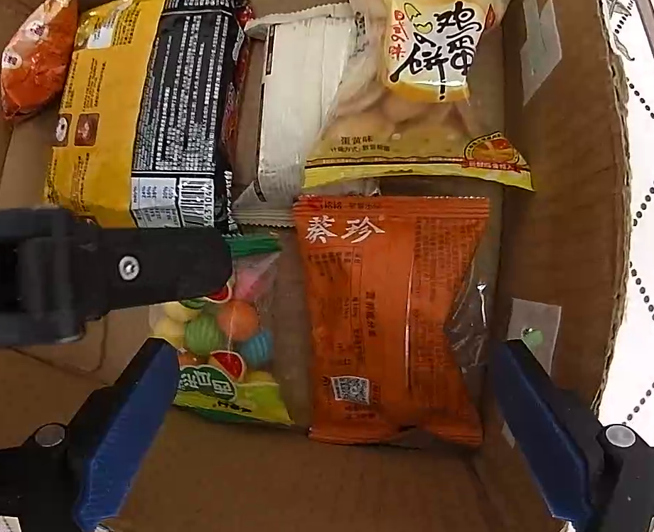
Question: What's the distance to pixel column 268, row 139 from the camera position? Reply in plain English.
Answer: About 7.1in from the camera.

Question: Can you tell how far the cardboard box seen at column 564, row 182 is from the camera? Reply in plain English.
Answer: 4.9in, roughly.

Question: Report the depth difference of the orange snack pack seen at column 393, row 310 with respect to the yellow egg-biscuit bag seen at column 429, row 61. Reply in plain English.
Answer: Estimated 1.1in.

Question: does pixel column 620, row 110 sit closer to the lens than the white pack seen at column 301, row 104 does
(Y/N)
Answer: Y

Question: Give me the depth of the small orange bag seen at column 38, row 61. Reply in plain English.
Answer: The small orange bag seen at column 38, row 61 sits about 7.5in away.

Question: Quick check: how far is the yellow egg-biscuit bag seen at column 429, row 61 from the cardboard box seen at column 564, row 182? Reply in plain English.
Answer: About 2.4in apart.

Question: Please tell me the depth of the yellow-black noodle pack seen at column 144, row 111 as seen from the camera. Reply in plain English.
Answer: About 7.4in from the camera.

